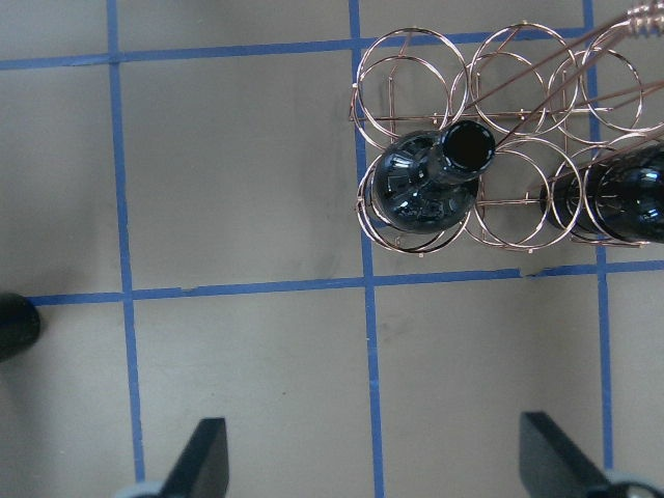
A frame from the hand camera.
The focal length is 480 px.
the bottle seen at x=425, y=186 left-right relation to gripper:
right
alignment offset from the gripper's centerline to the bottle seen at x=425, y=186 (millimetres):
right: 45 / up: 85
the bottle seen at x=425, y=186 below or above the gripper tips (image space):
above
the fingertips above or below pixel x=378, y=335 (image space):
below
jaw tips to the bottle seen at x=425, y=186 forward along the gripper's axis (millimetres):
150
